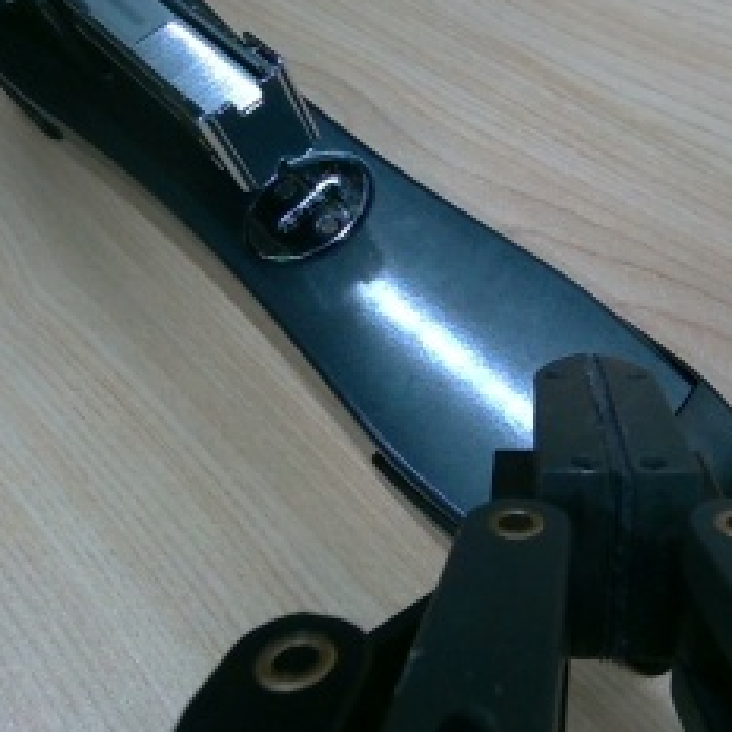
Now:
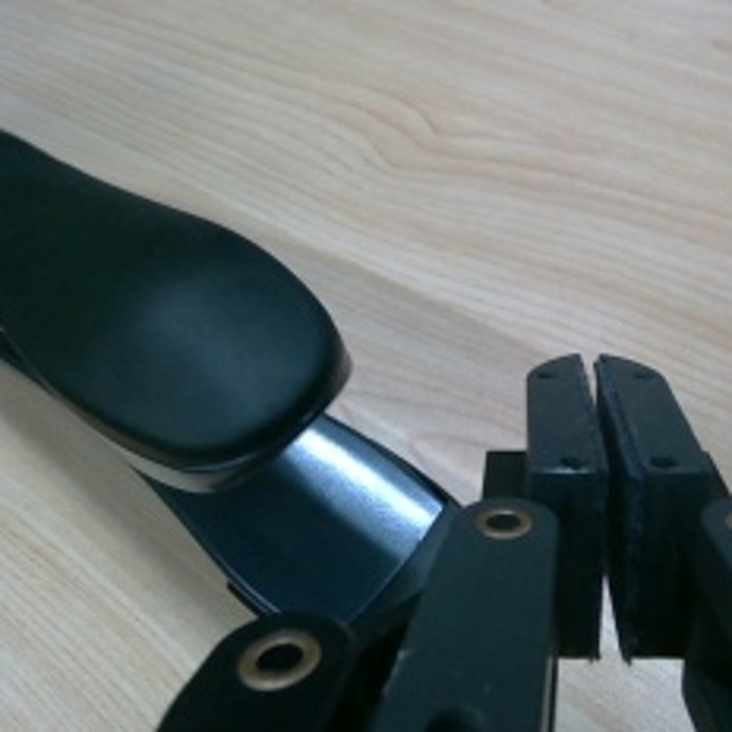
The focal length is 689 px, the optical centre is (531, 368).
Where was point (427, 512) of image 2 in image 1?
hidden
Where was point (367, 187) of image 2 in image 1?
out of view
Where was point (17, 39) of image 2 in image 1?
out of view
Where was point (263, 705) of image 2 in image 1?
on the gripper
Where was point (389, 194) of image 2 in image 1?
out of view
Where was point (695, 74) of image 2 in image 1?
out of view
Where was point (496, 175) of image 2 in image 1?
out of view
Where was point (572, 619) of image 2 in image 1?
on the gripper
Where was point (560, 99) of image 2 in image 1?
out of view
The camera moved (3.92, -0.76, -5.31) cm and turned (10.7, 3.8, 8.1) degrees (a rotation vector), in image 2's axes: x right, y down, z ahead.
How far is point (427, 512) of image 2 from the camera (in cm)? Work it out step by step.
Match in image 1: hidden, so can't triangulate
Estimated depth ≈ 16.7 cm
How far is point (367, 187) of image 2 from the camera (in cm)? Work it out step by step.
Match in image 1: out of view, so can't triangulate
Estimated depth ≈ 26.4 cm
